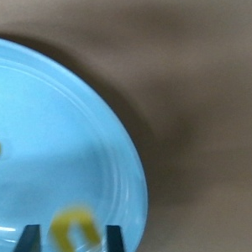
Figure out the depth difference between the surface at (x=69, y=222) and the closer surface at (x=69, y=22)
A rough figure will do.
Roughly 2 inches.
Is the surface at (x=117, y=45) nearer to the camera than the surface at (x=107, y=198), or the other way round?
The surface at (x=117, y=45).
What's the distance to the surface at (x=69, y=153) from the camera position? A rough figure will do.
Roughly 8 inches.
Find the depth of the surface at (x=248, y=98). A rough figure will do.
Roughly 7 inches.
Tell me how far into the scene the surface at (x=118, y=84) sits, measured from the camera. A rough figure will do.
Roughly 7 inches.
